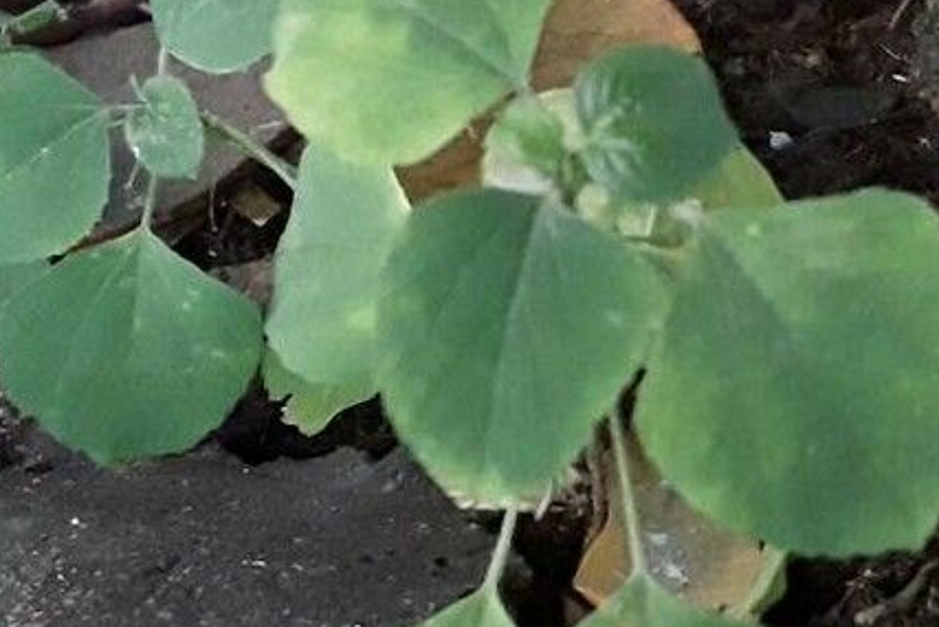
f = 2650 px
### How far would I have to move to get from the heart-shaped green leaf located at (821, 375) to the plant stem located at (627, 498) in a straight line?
About 4.5 cm.

